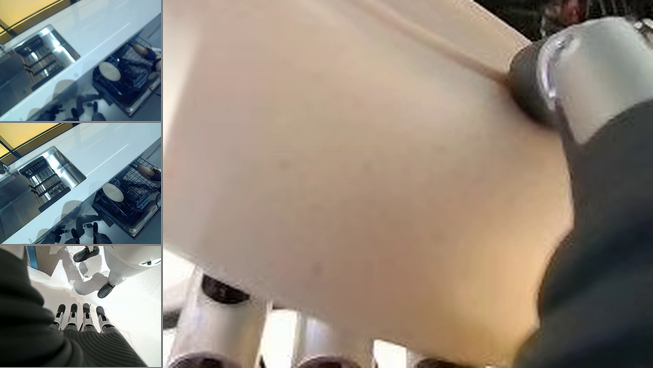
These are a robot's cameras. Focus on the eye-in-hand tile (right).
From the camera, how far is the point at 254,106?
8.4 cm
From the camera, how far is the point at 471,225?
9.6 cm
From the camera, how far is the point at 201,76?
8.3 cm
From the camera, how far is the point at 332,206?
9.0 cm
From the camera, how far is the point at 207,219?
8.9 cm
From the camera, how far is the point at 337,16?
8.7 cm
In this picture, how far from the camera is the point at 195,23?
8.1 cm
